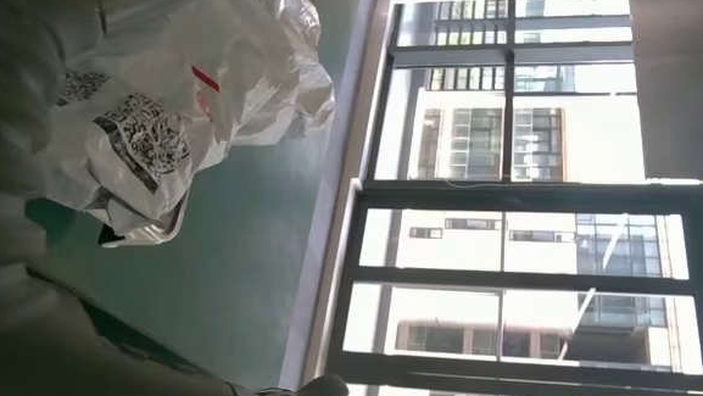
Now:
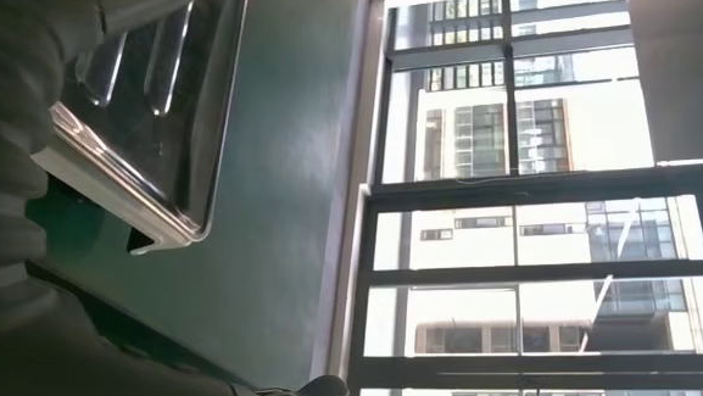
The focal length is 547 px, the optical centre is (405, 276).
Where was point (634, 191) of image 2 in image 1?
[623, 206]
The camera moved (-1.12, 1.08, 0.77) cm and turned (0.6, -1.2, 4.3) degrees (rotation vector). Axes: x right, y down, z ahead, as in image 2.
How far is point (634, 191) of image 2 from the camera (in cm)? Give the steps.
Same point in image 1: (623, 206)
Lens distortion: small
With the camera's turn undone = (623, 206) rotated by (-0.6, 1.2, -4.3) degrees = (630, 195)
Disparity in x = 630 − 634 = -4 px, too small to triangulate
Depth by eye ≈ 192.4 cm
